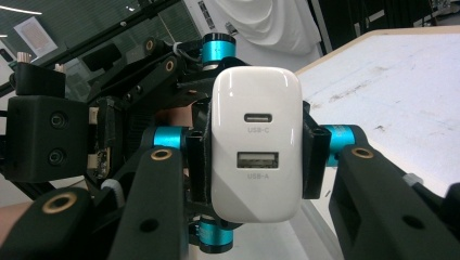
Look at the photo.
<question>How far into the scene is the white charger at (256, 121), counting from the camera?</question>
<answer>around 90 millimetres</answer>
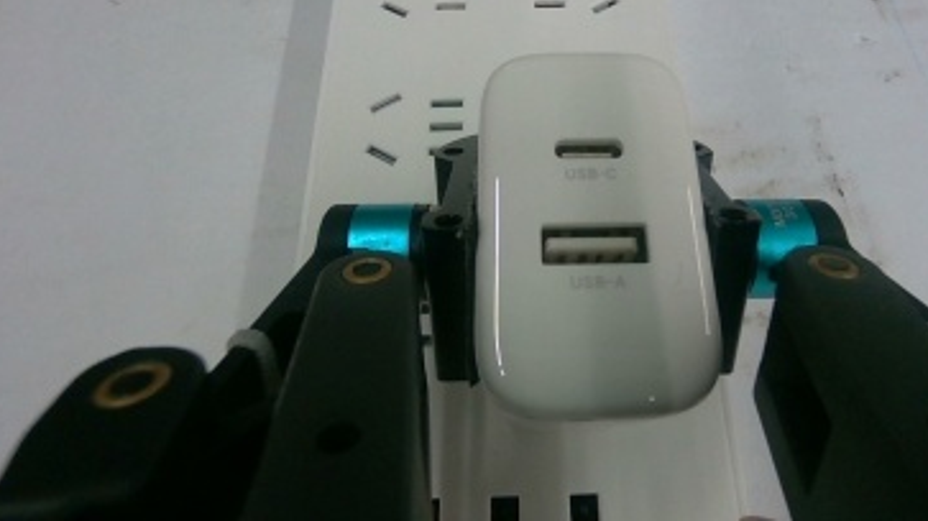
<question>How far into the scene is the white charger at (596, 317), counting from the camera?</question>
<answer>around 77 millimetres</answer>
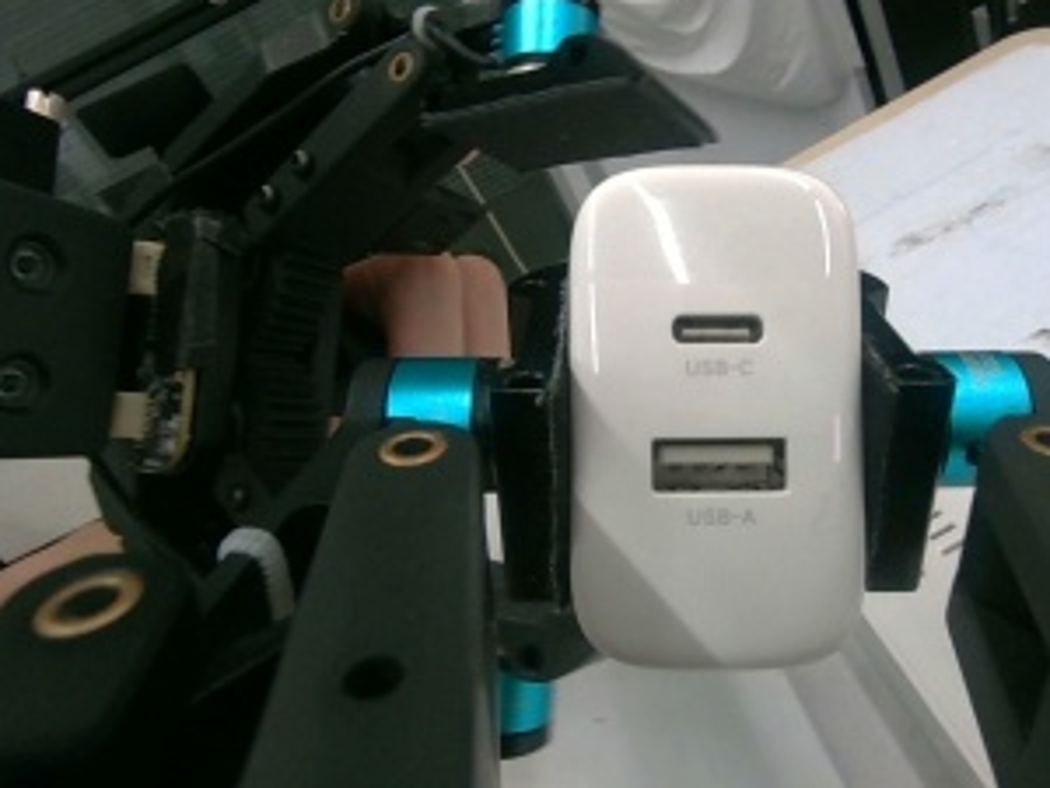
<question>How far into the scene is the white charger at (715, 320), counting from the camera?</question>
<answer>around 94 millimetres</answer>
